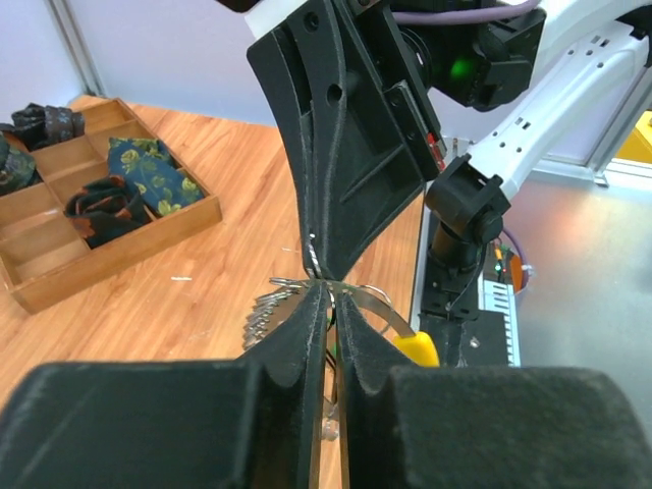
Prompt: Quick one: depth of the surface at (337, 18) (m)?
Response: 0.173 meters

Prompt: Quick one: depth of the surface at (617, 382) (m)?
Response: 0.448 meters

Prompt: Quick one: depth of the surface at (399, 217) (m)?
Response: 0.613 meters

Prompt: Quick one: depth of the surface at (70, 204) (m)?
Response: 0.479 meters

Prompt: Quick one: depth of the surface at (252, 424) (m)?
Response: 0.037 meters

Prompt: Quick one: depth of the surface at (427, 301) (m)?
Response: 0.504 meters

